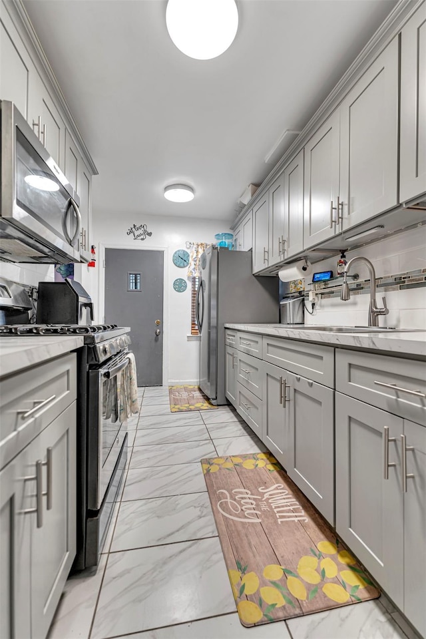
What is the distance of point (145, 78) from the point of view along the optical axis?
177 cm

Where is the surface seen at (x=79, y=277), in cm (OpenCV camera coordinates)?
(-152, -48, 321)

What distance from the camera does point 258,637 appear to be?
0.83 m

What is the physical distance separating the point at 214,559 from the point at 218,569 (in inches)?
1.9

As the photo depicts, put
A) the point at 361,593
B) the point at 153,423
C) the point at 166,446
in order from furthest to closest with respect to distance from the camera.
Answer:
1. the point at 153,423
2. the point at 166,446
3. the point at 361,593

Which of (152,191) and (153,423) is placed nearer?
(153,423)

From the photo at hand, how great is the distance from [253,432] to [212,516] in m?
1.03

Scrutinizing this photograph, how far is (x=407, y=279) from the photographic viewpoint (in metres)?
1.53

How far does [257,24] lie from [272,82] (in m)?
0.38

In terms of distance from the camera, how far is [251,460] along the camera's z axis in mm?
1870

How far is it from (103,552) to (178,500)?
43 cm

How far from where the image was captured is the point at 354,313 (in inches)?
77.1

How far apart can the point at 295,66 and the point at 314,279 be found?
142 centimetres

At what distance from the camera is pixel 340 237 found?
1.74m

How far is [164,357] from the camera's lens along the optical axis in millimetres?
4027

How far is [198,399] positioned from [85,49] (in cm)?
309

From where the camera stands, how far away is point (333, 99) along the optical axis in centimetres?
167

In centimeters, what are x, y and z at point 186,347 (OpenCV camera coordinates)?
(-39, 41, 411)

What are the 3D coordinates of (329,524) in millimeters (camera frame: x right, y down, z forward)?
(481, 843, 1159)

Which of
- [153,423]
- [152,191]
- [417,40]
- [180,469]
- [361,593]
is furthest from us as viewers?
[152,191]

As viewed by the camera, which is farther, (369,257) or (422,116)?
(369,257)

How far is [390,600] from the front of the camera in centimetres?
88
